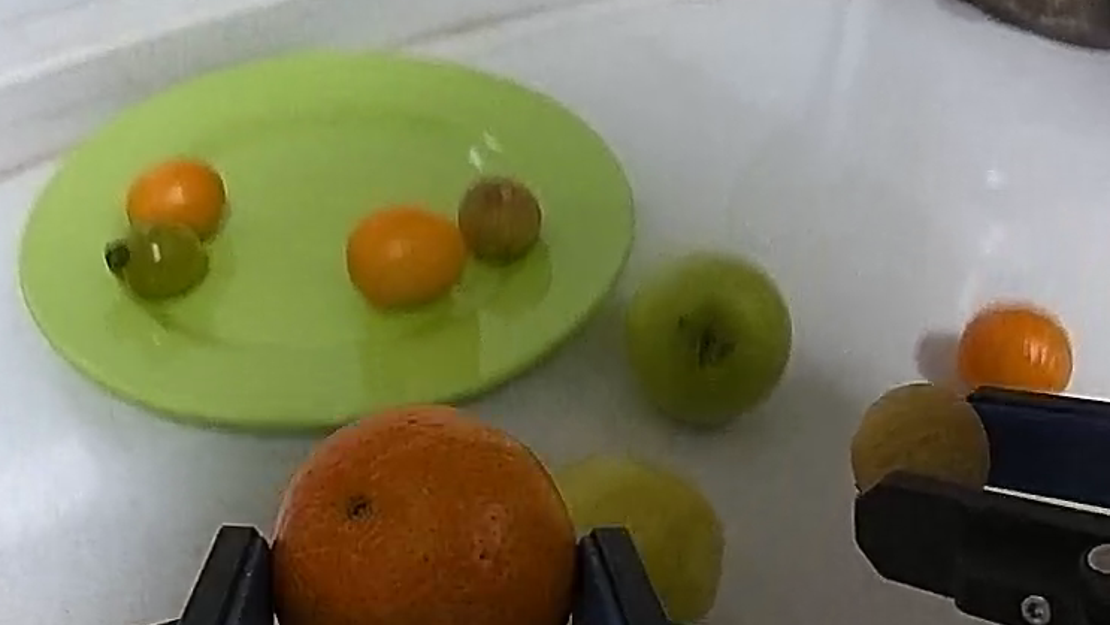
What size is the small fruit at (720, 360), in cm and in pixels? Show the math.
Real size ≈ 4.6 cm
Edges: (672, 264), (746, 412)
Size in the image = √((746 - 672)² + (412 - 264)²) = 165 px
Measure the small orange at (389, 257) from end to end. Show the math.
Real size ≈ 3.7 cm
Edges: (347, 257), (466, 257)
Size in the image = 466 - 347 = 119 px
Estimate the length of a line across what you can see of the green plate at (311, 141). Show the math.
Real size ≈ 21.4 cm
Edges: (26, 302), (624, 173)
Size in the image = √((624 - 26)² + (302 - 173)²) = 612 px
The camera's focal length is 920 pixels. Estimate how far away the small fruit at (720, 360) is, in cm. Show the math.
Distance from the camera = focal length · real size / size in the image = 920 · 4.6 / 165 = 25.6 cm
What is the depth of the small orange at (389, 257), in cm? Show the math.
Distance from the camera = focal length · real size / size in the image = 920 · 3.7 / 119 = 28.6 cm
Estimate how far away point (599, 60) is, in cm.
44.4
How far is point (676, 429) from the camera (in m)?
0.26
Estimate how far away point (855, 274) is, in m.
0.32
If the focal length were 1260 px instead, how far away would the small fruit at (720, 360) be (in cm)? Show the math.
Distance from the camera = focal length · real size / size in the image = 1260 · 4.6 / 165 = 35.1 cm
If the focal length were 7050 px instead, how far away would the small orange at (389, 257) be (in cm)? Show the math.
Distance from the camera = focal length · real size / size in the image = 7050 · 3.7 / 119 = 219.2 cm
